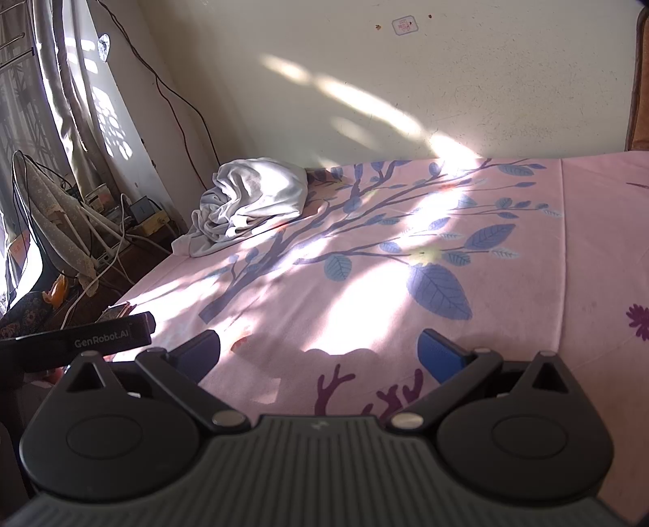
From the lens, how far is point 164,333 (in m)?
0.268

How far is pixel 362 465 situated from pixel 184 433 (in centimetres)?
3.7

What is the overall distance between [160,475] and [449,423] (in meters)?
0.060

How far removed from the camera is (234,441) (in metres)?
0.052

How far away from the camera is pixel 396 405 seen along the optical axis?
134 millimetres

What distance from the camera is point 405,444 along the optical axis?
2.08 inches

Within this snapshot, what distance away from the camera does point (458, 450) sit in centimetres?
4.8

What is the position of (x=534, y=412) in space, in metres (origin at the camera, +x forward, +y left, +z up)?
(0.053, -0.049, -0.034)

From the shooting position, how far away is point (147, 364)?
76 mm

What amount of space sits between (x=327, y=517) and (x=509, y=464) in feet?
0.116

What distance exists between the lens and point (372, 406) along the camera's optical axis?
13.8 centimetres

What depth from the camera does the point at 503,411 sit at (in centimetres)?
5.6

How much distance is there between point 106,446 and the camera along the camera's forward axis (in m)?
0.041

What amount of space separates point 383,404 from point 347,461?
3.80 inches

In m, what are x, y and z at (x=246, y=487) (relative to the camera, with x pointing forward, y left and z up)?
(0.040, 0.014, -0.038)

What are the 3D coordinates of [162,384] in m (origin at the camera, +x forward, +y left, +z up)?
(0.068, 0.044, -0.031)

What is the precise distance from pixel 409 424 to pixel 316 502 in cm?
2.9

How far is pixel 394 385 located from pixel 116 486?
135 millimetres
